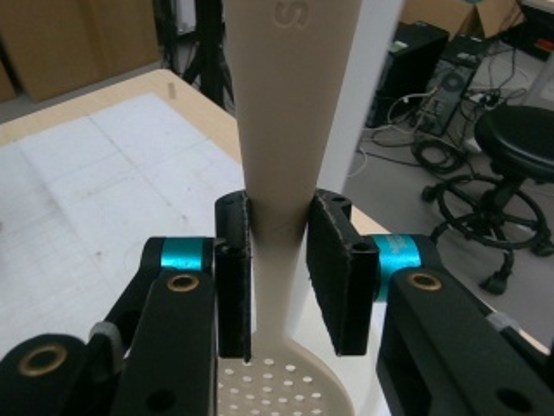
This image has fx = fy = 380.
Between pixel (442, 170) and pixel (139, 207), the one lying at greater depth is pixel (442, 170).
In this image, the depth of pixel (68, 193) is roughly 52.2 cm.
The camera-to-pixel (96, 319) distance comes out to 39.9 cm.
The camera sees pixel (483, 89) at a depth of 210.5 cm.
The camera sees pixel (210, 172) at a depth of 57.5 cm.
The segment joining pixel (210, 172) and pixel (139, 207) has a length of 12.1 cm.
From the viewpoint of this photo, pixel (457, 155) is 168.0 cm away.
